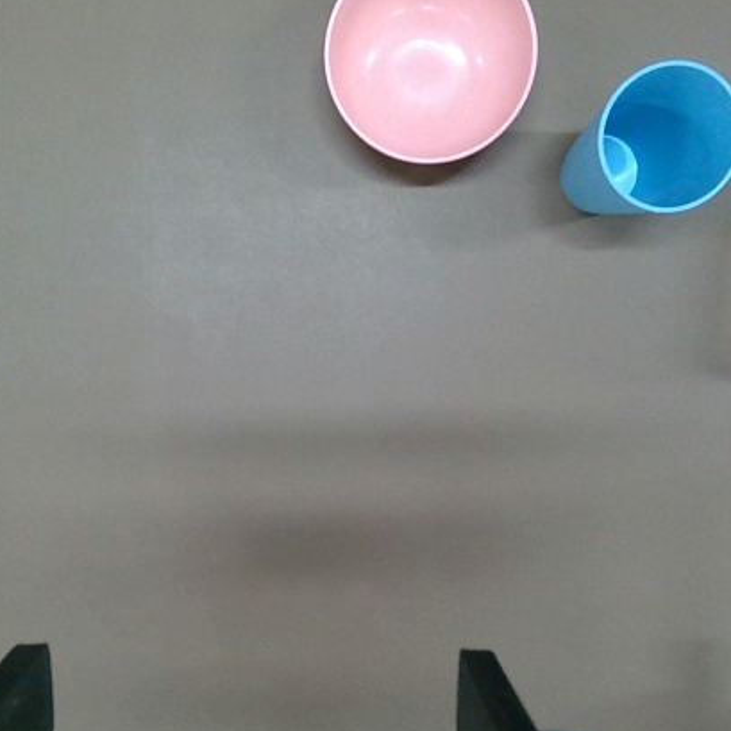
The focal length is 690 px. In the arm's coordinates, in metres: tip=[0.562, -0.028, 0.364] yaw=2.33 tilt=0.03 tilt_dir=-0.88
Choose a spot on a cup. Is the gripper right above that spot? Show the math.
Cup: at (663, 142)
Where the gripper would land: (303, 435)
Gap right in the image ≈ 0.242 m
Gap up in the image ≈ 0.199 m
Image right, in the arm's axes = (cos(yaw), sin(yaw)) = (cos(2.33), sin(2.33)) = (-0.688, 0.725)
Image up, in the arm's axes = (-sin(yaw), cos(yaw)) = (-0.725, -0.688)
Move = gap right × image right + gap up × image up = 0.242 × (-0.688, 0.725) + 0.199 × (-0.725, -0.688) = (-0.311, 0.039) m
Goal = tip + move = (0.562, -0.028) + (-0.311, 0.039) = (0.251, 0.011) m
Distance to move = √((-0.311)² + 0.039²) = 0.313 m
Lined up (within 0.02 m)? 0.313 ≥ 0.02, so no
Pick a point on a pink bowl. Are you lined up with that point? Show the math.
Pink bowl: at (429, 67)
Where the gripper would land: (303, 435)
Gap right in the image ≈ 0.093 m
Gap up in the image ≈ 0.259 m
Image right, in the arm's axes = (cos(yaw), sin(yaw)) = (cos(2.33), sin(2.33)) = (-0.688, 0.725)
Image up, in the arm's axes = (-sin(yaw), cos(yaw)) = (-0.725, -0.688)
Move = gap right × image right + gap up × image up = 0.093 × (-0.688, 0.725) + 0.259 × (-0.725, -0.688) = (-0.252, -0.111) m
Goal = tip + move = (0.562, -0.028) + (-0.252, -0.111) = (0.310, -0.139) m
Distance to move = √((-0.252)² + (-0.111)²) = 0.275 m
Lined up (within 0.02 m)? 0.275 ≥ 0.02, so no
